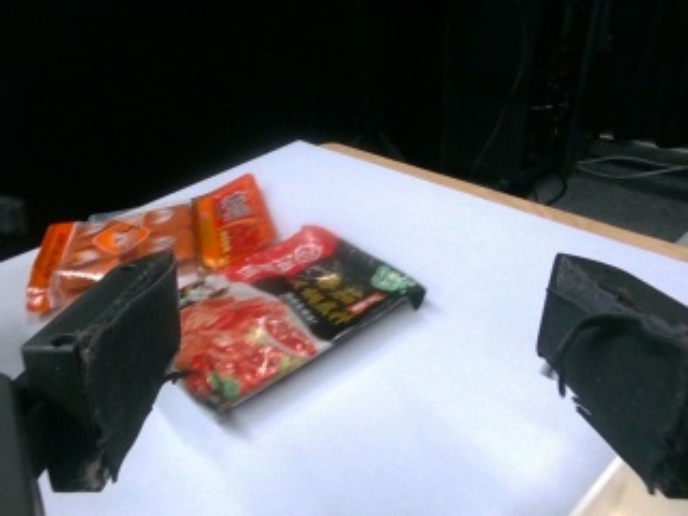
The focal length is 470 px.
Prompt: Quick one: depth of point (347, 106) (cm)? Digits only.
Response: 171.2

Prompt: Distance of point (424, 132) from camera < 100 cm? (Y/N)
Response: N

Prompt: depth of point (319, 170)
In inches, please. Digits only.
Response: 25.9

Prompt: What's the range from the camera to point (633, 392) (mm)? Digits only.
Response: 75

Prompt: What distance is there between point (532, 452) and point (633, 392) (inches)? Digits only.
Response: 9.6

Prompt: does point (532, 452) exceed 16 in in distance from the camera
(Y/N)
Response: N

